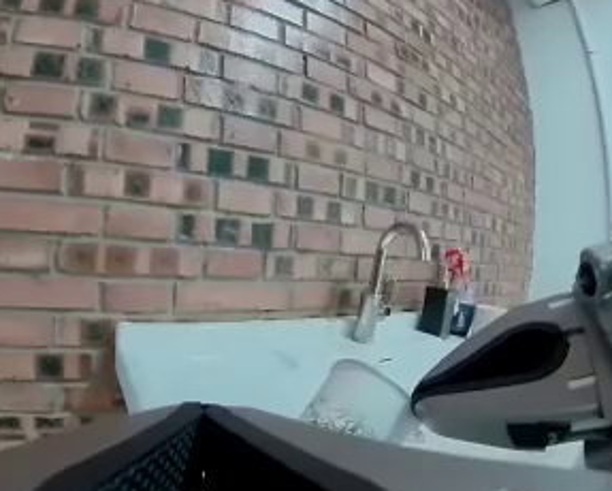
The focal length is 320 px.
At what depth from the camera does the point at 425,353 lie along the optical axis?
734 millimetres

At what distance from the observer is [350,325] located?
0.73m

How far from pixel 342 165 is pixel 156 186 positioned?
1.345ft

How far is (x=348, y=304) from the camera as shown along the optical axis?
75.8 centimetres

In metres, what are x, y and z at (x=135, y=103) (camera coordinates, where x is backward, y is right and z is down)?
(-0.437, -0.260, -0.233)

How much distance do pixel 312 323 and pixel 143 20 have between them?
660mm

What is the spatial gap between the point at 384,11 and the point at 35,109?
0.91 meters

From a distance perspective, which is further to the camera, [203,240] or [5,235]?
[203,240]

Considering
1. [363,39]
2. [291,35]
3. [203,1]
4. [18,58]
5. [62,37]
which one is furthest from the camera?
[363,39]

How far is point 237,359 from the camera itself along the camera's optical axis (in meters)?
0.49

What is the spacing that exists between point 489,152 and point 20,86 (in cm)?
142.3

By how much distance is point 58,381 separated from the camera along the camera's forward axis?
38.2 centimetres

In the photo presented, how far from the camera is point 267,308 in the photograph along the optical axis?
0.62 meters

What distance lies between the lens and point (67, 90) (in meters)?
0.37

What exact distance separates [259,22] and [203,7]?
0.392 ft

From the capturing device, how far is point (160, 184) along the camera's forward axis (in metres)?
0.47

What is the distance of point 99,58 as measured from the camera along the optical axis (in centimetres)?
39.4

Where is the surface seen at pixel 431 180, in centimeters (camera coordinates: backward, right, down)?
(-94.3, 36.4, -18.2)

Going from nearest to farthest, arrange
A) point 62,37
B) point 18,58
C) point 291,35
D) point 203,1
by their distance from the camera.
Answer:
point 18,58
point 62,37
point 203,1
point 291,35

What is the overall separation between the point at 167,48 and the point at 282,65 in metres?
0.24

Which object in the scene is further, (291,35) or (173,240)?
(291,35)

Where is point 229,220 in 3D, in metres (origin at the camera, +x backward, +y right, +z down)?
(-0.555, -0.133, -0.044)

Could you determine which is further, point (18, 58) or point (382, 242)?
point (382, 242)
